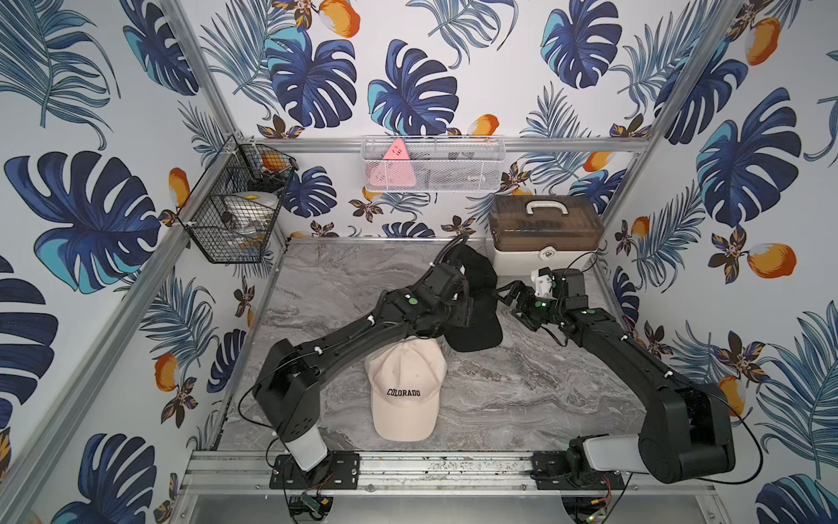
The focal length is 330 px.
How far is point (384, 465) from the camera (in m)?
0.78
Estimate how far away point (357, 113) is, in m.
0.90
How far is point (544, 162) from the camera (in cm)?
101.7
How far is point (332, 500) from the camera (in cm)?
72.3
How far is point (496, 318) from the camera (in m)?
1.02
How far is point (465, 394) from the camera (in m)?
0.88
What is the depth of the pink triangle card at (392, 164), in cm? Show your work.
Edges: (392, 143), (392, 186)
Physical span ≈ 11.6 cm
Apparent span = 186 − 143 = 43 px
Depth = focal length × physical span / apparent span = 330 × 11.6 / 43 = 89.0 cm
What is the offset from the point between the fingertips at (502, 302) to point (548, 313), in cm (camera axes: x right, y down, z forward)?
7.1, 1.5, -13.5
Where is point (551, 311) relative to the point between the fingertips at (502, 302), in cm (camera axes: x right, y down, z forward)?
7.3, 0.8, -14.4
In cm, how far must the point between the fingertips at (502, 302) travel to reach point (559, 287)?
19.8
